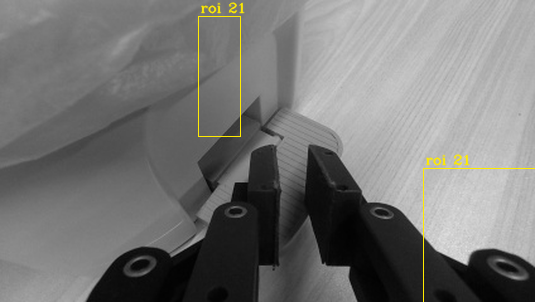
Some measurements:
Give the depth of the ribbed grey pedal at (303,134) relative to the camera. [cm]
Looks like 12.8 centimetres.

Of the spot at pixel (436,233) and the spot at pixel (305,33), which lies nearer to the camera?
the spot at pixel (436,233)

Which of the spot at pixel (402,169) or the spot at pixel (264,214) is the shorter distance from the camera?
Closer: the spot at pixel (264,214)

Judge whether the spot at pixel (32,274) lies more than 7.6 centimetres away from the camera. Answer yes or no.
yes

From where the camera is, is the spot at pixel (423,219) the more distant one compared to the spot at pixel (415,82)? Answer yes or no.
no

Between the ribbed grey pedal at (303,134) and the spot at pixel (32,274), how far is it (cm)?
Estimated: 12.9 centimetres.

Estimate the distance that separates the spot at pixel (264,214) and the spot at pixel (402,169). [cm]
I get 8.5 centimetres.

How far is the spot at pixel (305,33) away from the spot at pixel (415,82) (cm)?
Somewhere around 8.7 centimetres.

